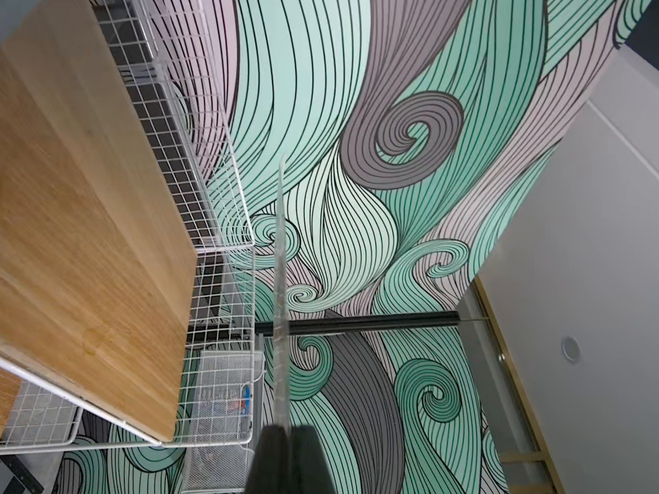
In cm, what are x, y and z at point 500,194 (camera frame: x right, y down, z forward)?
(28.6, -8.4, 61.8)

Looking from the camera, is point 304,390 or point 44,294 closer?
point 44,294

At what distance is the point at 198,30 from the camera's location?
0.358m

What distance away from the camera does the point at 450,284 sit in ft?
2.762

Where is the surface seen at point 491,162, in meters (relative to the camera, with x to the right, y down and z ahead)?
(0.245, -0.122, 0.558)

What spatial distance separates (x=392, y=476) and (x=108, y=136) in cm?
80.7

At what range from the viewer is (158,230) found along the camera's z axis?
0.273 meters

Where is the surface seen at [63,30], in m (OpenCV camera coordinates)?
(-0.142, -0.108, 0.164)

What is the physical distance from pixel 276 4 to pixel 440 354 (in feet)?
2.663

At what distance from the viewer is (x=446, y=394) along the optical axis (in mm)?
847

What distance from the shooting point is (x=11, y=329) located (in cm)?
12.2

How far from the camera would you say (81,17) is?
18.2 centimetres

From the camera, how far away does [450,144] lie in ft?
1.706

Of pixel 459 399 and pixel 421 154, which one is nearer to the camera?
pixel 421 154

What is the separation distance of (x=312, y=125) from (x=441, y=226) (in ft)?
1.085

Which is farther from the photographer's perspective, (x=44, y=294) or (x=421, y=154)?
(x=421, y=154)

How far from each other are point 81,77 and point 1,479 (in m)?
0.650

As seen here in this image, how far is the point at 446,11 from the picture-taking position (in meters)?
0.380

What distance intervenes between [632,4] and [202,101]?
485 millimetres

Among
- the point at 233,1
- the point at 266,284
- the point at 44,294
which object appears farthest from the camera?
the point at 266,284

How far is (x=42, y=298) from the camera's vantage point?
0.455 ft

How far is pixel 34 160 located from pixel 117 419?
162 millimetres

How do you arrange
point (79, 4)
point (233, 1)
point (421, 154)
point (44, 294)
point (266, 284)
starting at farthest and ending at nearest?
point (266, 284)
point (421, 154)
point (233, 1)
point (79, 4)
point (44, 294)
